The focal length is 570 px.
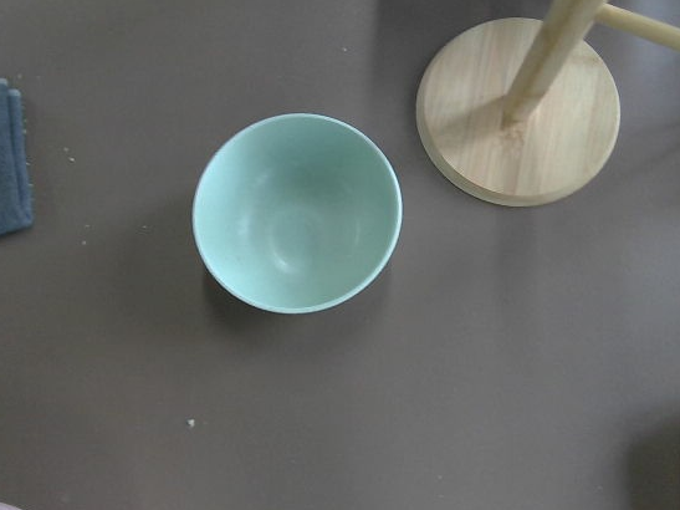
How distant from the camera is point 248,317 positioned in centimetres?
41.8

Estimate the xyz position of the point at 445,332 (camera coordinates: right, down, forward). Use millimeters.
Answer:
(75, 55, 409)

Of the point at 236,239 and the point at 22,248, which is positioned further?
the point at 22,248

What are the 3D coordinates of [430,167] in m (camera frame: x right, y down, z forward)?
(0.069, -0.067, 0.436)

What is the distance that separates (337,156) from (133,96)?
0.593ft

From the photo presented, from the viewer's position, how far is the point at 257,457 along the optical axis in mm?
398

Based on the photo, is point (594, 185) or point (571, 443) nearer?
point (571, 443)

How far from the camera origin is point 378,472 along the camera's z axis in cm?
39.2

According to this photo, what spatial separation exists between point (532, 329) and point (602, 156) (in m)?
0.14

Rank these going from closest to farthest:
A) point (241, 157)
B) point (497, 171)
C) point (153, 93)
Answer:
point (241, 157)
point (497, 171)
point (153, 93)

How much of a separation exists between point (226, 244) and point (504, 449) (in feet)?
0.77

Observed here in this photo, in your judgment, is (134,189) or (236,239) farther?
(134,189)

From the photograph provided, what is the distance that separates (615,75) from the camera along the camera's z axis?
44.3cm

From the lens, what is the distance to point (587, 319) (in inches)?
15.98

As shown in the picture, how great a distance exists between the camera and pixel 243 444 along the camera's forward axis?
0.40m

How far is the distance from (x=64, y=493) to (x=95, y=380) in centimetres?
7.8

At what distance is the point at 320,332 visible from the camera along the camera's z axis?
41.3 cm

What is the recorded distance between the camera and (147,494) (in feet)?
1.30

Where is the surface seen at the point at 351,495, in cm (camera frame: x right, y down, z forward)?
(0.8, 16.3, 39.0)

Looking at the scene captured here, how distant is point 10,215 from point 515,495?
1.358ft

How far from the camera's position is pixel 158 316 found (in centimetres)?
42.2

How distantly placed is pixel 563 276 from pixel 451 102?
152 millimetres

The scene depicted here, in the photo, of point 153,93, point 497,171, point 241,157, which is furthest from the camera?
point 153,93
